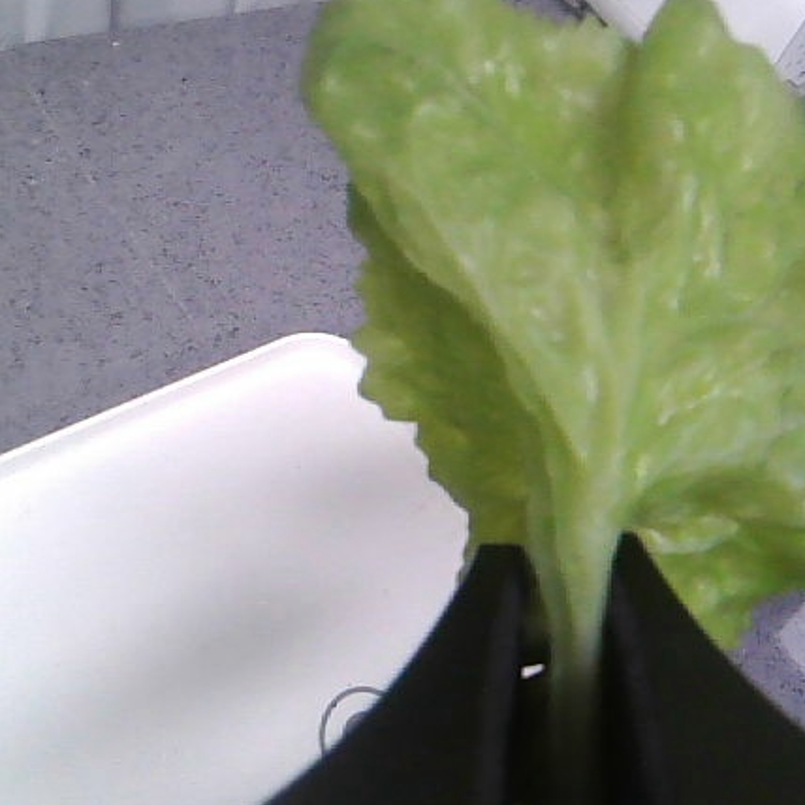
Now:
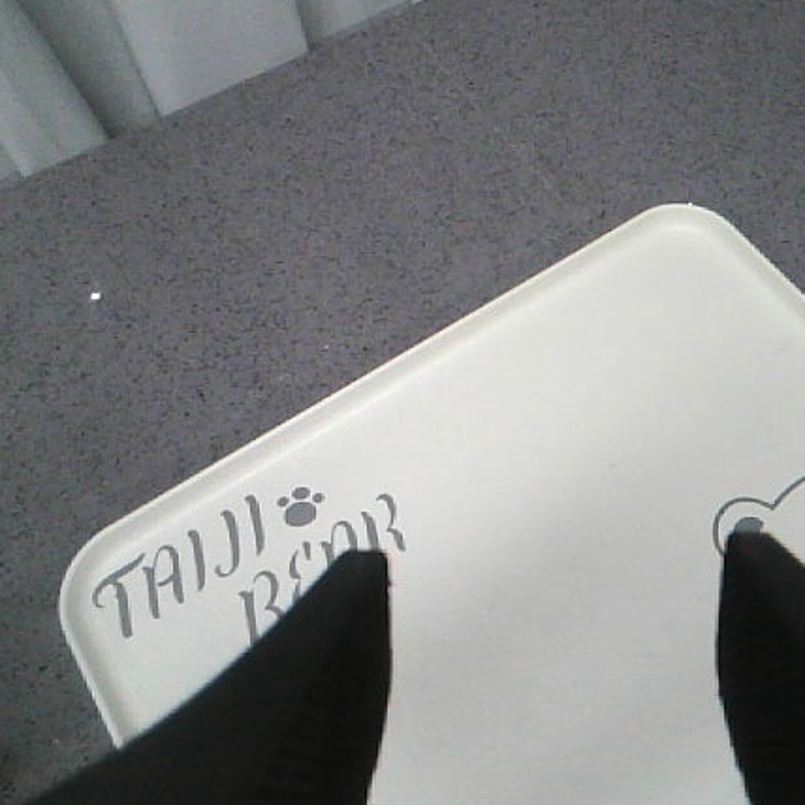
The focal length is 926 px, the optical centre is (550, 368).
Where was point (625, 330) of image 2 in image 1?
[247, 474]
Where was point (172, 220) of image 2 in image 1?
out of view
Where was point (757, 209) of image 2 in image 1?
hidden
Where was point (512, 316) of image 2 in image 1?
[103, 446]
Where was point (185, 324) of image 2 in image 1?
out of view
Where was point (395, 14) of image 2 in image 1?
[3, 50]
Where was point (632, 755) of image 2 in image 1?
out of view
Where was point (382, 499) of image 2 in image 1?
out of view
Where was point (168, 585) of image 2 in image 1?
out of view
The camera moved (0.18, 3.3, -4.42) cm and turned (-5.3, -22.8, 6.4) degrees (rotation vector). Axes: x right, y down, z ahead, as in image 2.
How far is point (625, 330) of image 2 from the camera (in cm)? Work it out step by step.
In image 1: (247, 474)
Lens distortion: small
Without the rotation = (247, 474) rotated by (5.3, 22.8, -6.4) degrees = (634, 395)
Shift in y = 395 - 330 = 65 px
Pixels from centre = 395 - 368 = 27 px
Depth = (focal length * move down - pixels from centre * move ahead) / shift = (926 * 3.3 - 27 * (-4.42)) / 65 = (3055.8 - (-119.34)) / 65 = 3175.14 / 65 = 48.8 cm
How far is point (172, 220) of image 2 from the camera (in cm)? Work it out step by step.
In image 1: out of view, so can't triangulate
Depth: about 53.2 cm
